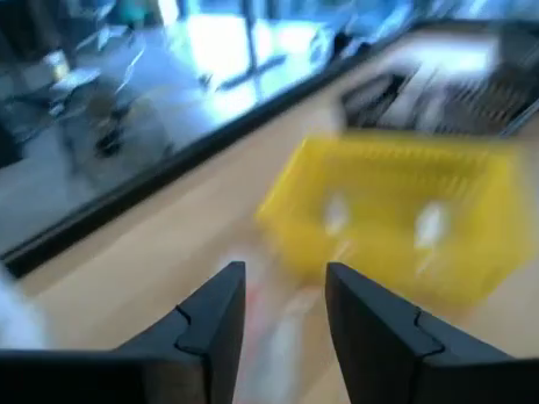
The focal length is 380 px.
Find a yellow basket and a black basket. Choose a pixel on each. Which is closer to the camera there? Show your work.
Yellow basket: pixel (392, 174), depth ≈ 29.7 cm
Black basket: pixel (461, 106), depth ≈ 36.8 cm
Compare the depths: 29.7 < 36.8
Closer: yellow basket
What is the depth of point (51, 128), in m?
2.57
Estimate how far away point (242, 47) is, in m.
3.34
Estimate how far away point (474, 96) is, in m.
0.36
